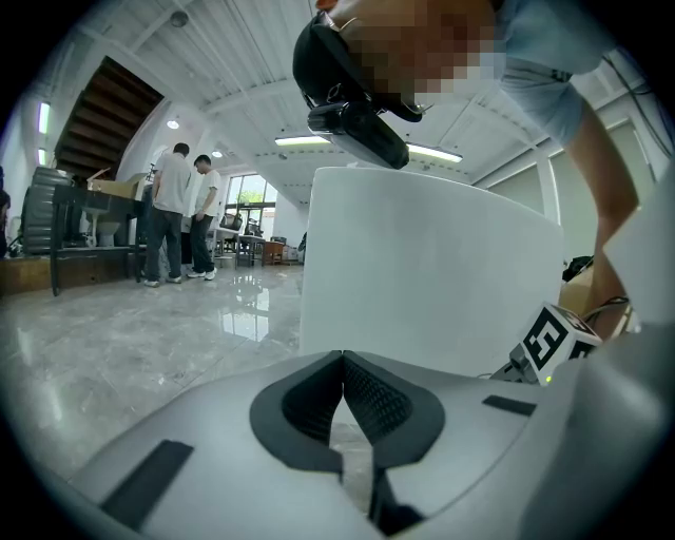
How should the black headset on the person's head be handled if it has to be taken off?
Lift it off gently with both hands, taking care not to knock or scratch the front.
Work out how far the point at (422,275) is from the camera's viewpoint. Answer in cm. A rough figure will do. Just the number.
26
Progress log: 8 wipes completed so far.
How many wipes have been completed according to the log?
The log says 8 wipes have been completed.
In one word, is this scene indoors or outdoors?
Indoors
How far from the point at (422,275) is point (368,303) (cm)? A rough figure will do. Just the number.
11
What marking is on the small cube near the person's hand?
A black and white square-coded pattern
